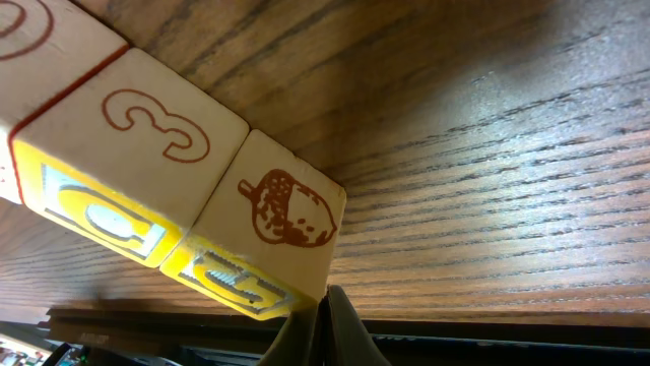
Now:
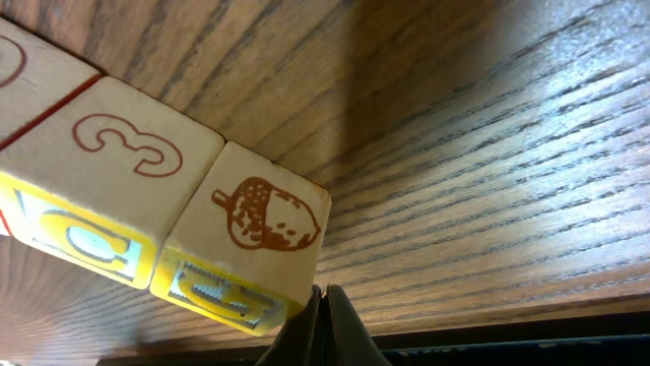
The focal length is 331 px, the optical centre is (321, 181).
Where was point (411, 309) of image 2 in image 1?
[373, 301]
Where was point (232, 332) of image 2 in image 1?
[197, 300]
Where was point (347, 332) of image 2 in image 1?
on the gripper
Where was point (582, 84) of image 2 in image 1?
[557, 145]
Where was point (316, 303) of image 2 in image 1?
on the gripper
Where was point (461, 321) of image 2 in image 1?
[415, 316]
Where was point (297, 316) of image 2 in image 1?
on the gripper
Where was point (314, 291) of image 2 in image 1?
on the gripper
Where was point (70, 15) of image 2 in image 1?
out of view
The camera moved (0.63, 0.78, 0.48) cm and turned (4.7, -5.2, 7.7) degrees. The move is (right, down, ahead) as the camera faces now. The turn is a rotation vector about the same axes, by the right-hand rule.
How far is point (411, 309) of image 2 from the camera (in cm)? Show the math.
Match in image 1: (373, 301)
Lens distortion: small
With the camera's turn undone = (373, 301) rotated by (-4.7, 5.2, -7.7) degrees = (425, 325)
Disparity in y = 325 - 309 = 16 px
Pixels from centre = 325 - 181 = 144 px
Depth = (focal length * move down - pixels from centre * move ahead) / disparity = (331 * 0.78 - 144 * 0.48) / 16 = (258.18 - 69.12) / 16 = 189.06 / 16 = 11.8 cm
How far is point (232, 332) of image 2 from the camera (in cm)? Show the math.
Match in image 1: (197, 300)
Lens distortion: small
With the camera's turn undone = (197, 300) rotated by (-4.7, 5.2, -7.7) degrees = (245, 342)
Disparity in x = 245 - 232 = 13 px
Pixels from centre = 245 - 321 = -76 px
Depth = (focal length * move right - pixels from centre * move ahead) / disparity = (331 * 0.63 - (-76) * 0.48) / 13 = (208.53 - (-36.48)) / 13 = 245.01 / 13 = 18.8 cm
